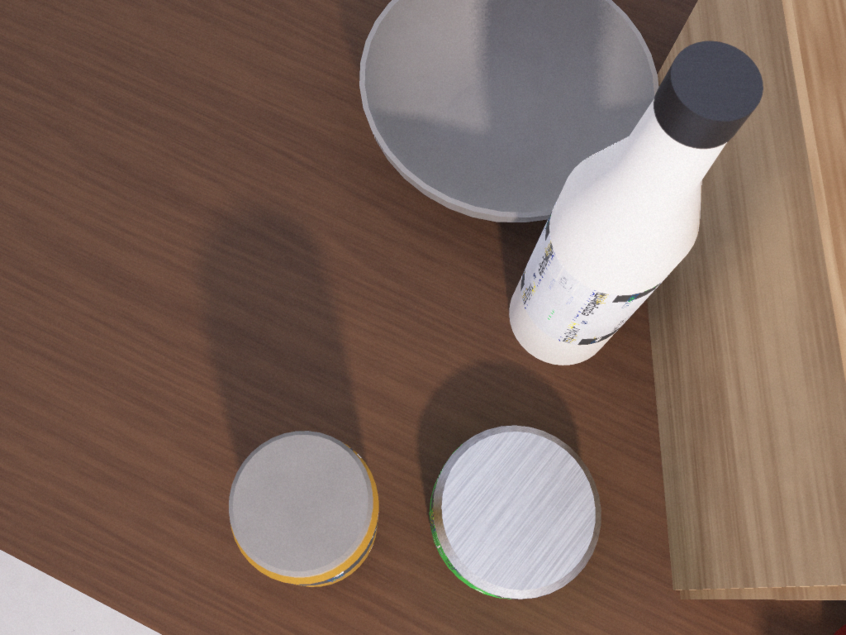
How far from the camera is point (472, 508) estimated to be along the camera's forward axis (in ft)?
1.34

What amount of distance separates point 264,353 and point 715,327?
0.24 m

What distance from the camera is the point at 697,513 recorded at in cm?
40.5

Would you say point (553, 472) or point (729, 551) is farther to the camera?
point (553, 472)

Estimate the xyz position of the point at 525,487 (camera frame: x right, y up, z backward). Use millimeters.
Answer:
(52, -85, -413)

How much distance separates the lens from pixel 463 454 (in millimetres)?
417

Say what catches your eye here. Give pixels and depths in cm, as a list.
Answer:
- jar (304,508): 33.7 cm
- bottle (632,208): 31.5 cm

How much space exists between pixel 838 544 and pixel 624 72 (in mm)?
314

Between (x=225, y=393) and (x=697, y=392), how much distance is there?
0.25 meters

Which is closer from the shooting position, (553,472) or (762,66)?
(762,66)

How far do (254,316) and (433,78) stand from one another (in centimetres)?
18.8

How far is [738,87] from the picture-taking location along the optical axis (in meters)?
0.26

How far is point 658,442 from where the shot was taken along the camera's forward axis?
1.510ft

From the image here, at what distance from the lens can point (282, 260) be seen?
48.2cm

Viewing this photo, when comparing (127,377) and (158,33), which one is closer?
(127,377)

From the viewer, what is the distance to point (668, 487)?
0.45 metres

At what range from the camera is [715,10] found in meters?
0.40

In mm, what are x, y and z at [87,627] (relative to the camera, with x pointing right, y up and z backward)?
(-424, -392, -1044)
